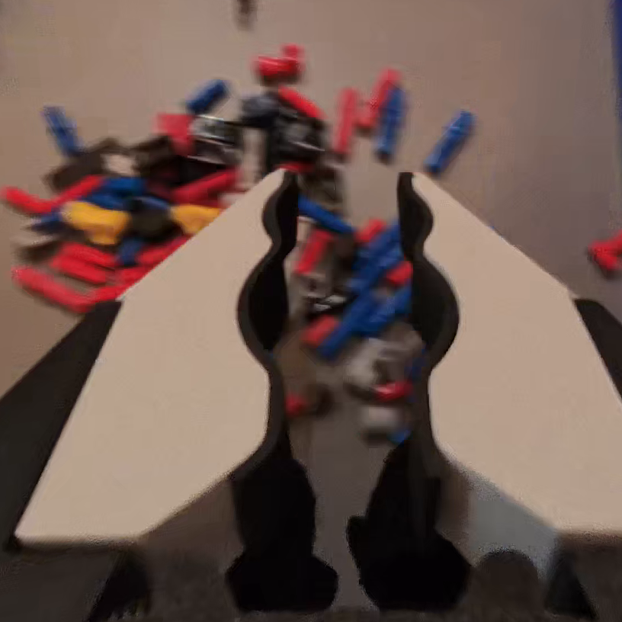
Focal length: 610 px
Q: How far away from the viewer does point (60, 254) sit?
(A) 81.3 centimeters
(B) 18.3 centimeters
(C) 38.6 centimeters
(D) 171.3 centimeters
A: B
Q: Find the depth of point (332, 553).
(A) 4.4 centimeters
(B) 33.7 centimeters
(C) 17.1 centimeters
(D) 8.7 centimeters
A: C
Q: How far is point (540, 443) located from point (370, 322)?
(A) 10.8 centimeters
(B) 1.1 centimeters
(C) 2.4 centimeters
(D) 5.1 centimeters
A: A
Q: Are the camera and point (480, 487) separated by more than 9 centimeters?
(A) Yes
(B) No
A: B
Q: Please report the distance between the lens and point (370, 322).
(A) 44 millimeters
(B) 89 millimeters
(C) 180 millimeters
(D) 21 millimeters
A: C
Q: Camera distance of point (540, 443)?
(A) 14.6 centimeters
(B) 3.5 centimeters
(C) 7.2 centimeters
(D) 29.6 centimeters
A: C
